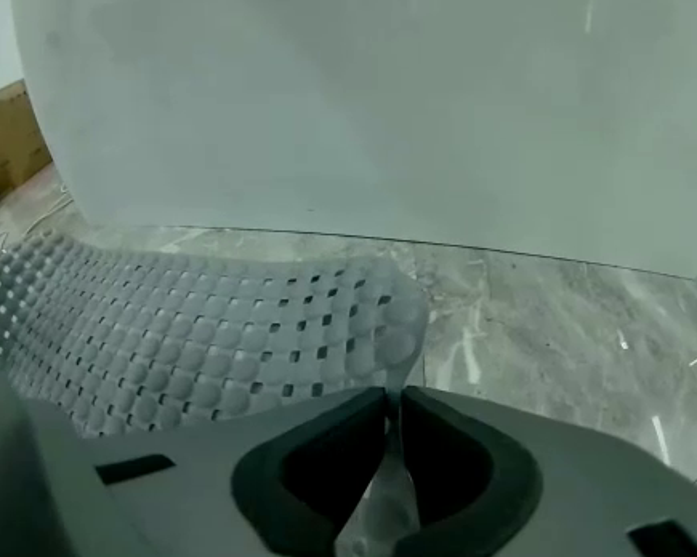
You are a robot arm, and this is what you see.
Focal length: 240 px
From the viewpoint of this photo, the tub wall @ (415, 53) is 5.7 inches away.
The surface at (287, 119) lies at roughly 8.2 inches from the camera.
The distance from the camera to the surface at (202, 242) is 12.2 inches.
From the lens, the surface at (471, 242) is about 10.9 inches away.
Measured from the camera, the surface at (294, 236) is 12.1 inches away.
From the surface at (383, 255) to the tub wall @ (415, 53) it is 8.1 inches.
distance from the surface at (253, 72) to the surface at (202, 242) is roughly 8.5 inches
